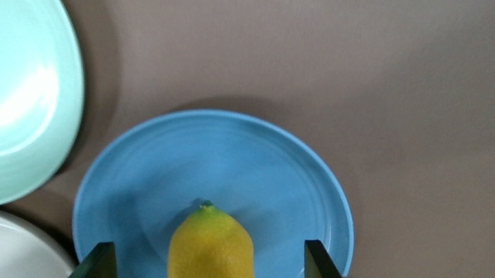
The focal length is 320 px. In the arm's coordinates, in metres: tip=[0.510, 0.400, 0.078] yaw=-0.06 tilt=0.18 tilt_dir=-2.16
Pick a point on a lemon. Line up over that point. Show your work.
Lemon: pixel (210, 260)
Going straight down, the gripper lands at: (224, 186)
Offset right in the image ≈ -0.003 m
Offset up in the image ≈ -0.025 m
Image right, in the arm's axes = (cos(yaw), sin(yaw)) = (cos(-0.06), sin(-0.06)) = (0.998, -0.060)
Image up, in the arm's axes = (-sin(yaw), cos(yaw)) = (0.060, 0.998)
Move = offset right × image right + offset up × image up = -0.003 × (0.998, -0.060) + (-0.025) × (0.060, 0.998) = (-0.004, -0.025) m
Goal = tip + move = (0.510, 0.400) + (-0.004, -0.025) = (0.506, 0.375) m
Distance to move = √((-0.004)² + (-0.025)²) = 0.025 m
Lined up to begin with (within 0.02 m)? 0.025 ≥ 0.02, so no
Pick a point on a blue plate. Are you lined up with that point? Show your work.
Blue plate: pixel (185, 158)
Going straight down, the gripper lands at: (224, 186)
Offset right in the image ≈ -0.027 m
Offset up in the image ≈ 0.021 m
Image right, in the arm's axes = (cos(yaw), sin(yaw)) = (cos(-0.06), sin(-0.06)) = (0.998, -0.060)
Image up, in the arm's axes = (-sin(yaw), cos(yaw)) = (0.060, 0.998)
Move = offset right × image right + offset up × image up = -0.027 × (0.998, -0.060) + 0.021 × (0.060, 0.998) = (-0.026, 0.023) m
Goal = tip + move = (0.510, 0.400) + (-0.026, 0.023) = (0.484, 0.423) m
Distance to move = √((-0.026)² + 0.023²) = 0.035 m
Lined up (within 0.02 m)? 0.035 ≥ 0.02, so no
